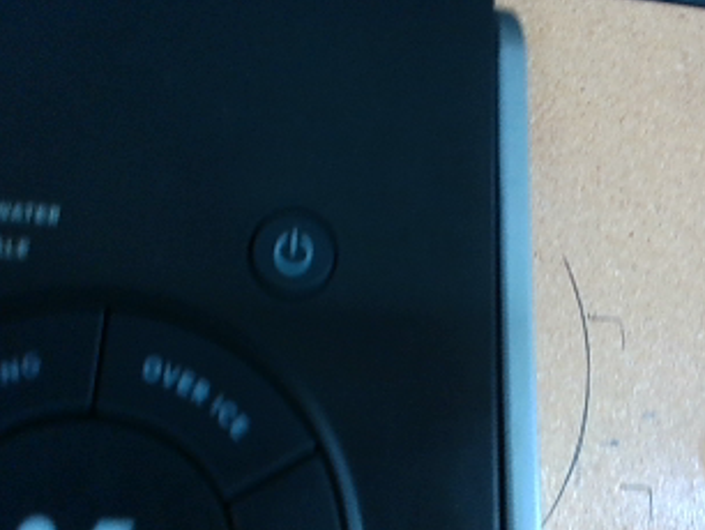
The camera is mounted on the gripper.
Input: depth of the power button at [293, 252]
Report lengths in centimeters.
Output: Approximately 10.0 centimeters.
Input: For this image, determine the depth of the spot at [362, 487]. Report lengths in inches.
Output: It's about 3.7 inches away.
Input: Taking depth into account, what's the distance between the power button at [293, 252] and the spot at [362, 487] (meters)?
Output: About 0.033 meters apart.
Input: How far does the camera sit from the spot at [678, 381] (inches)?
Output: Roughly 17.1 inches from the viewpoint.
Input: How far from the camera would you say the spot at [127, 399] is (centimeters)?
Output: The depth is 9.1 centimeters.
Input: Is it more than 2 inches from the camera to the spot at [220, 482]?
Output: yes
